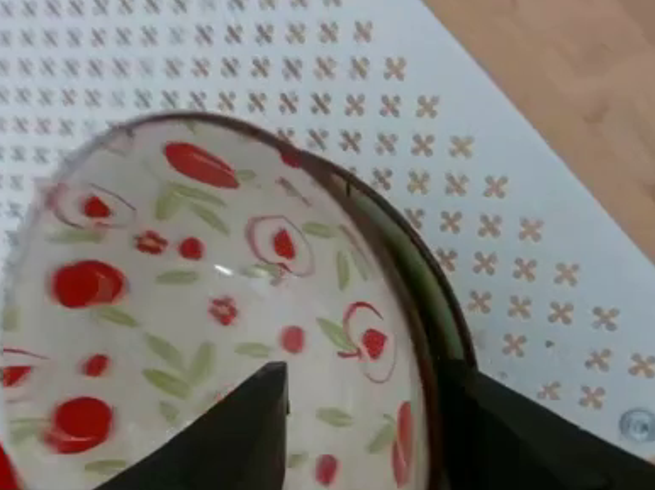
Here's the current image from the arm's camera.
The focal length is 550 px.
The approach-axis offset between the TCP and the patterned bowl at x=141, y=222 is 3.5 centimetres.
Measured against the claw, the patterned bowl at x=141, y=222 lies left.
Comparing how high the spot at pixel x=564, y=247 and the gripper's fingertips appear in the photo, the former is higher.
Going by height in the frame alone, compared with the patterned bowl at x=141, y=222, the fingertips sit lower.
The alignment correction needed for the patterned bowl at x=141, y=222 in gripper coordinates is 5.0 centimetres left and 2.3 centimetres up.
